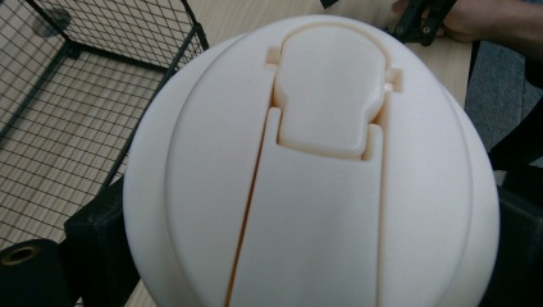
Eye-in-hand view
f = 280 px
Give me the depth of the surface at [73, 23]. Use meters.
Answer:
0.366 m
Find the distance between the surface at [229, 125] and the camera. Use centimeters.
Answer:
6.7 cm
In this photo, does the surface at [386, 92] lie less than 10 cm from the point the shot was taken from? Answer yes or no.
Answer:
Yes
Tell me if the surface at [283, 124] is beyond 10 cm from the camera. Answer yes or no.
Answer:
No
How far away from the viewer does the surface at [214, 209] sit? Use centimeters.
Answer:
6.0 cm
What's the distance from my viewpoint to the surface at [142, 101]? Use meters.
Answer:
0.321 m
